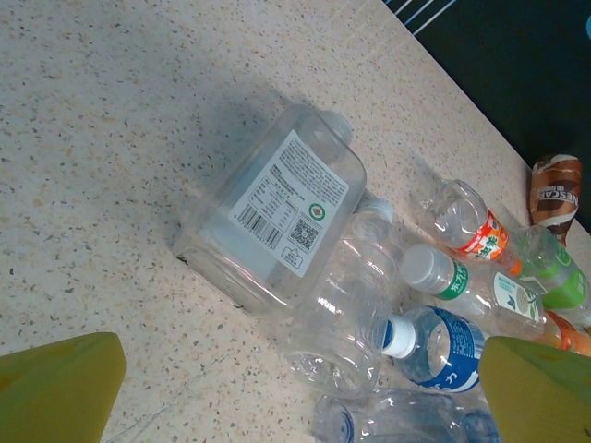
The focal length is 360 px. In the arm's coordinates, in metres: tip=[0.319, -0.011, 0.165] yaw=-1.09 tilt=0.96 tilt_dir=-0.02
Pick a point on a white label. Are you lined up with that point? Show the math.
White label: at (288, 207)
Going straight down, the gripper lands at: (156, 347)
Offset right in the image ≈ 0.058 m
Offset up in the image ≈ 0.086 m
Image right, in the arm's axes = (cos(yaw), sin(yaw)) = (cos(-1.09), sin(-1.09)) = (0.462, -0.887)
Image up, in the arm's axes = (-sin(yaw), cos(yaw)) = (0.887, 0.462)
Move = offset right · image right + offset up · image up = 0.058 · (0.462, -0.887) + 0.086 · (0.887, 0.462) = (0.103, -0.012) m
New position = tip + move = (0.319, -0.011) + (0.103, -0.012) = (0.422, -0.023) m
Distance to move = √(0.103² + (-0.012)²) = 0.104 m
Lined up (within 0.02 m)? 0.104 ≥ 0.02, so no
